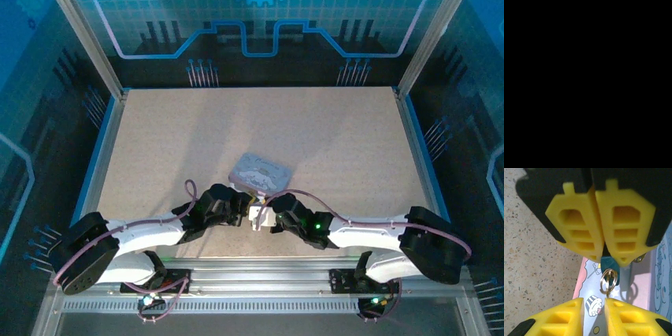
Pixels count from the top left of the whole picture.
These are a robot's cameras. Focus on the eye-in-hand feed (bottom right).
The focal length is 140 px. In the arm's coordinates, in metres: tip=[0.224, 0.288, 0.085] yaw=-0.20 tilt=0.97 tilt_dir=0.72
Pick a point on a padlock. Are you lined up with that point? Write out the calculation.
Padlock: pixel (609, 263)
Spot straight below the gripper: (548, 298)
Error right in the image: about -0.003 m
Error up in the image: about 0.025 m
Image right, in the arm's axes = (cos(yaw), sin(yaw)) = (cos(-0.20), sin(-0.20)) = (0.980, -0.199)
Image up, in the arm's axes = (-sin(yaw), cos(yaw)) = (0.199, 0.980)
Move = error right * image right + error up * image up = -0.003 * (0.980, -0.199) + 0.025 * (0.199, 0.980) = (0.002, 0.025) m
Target = tip + move = (0.224, 0.288) + (0.002, 0.025) = (0.226, 0.313) m
Distance to move = sqrt(0.002^2 + 0.025^2) = 0.025 m
Lined up (within 0.02 m)? 0.025 >= 0.02, so no
